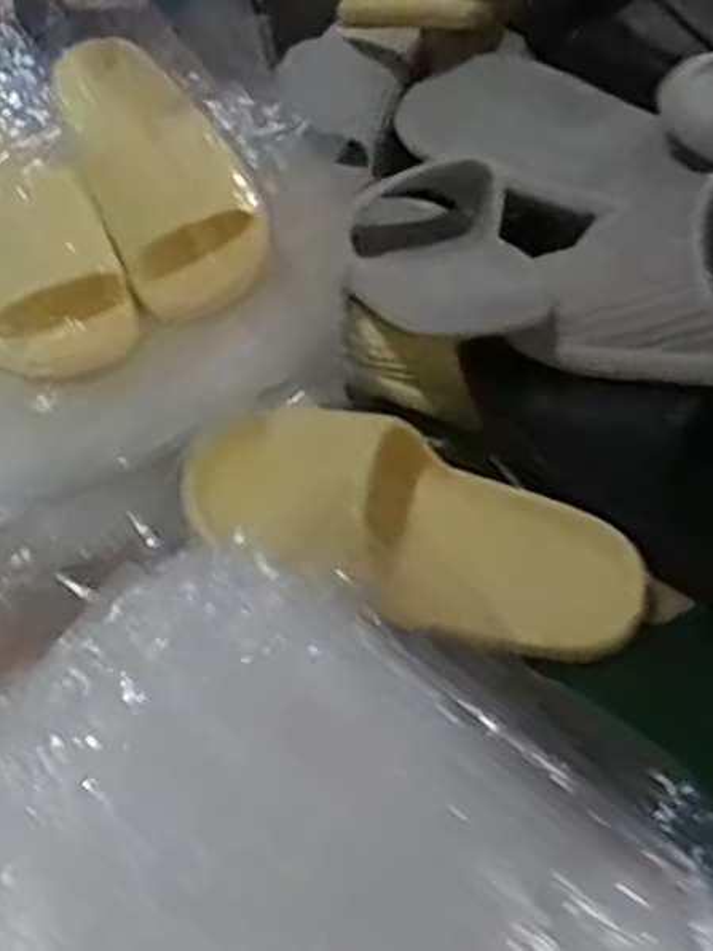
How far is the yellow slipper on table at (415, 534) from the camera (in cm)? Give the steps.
Edges: (196, 442), (634, 635)
Physical size ≈ 24.4 cm
Apparent size = √((634 − 196)² + (635 − 442)²) = 479 px
Focal length ≈ 1020 px
Depth = focal length × physical size ÷ apparent size = 1020 × 24.4 ÷ 479 = 52.0 cm
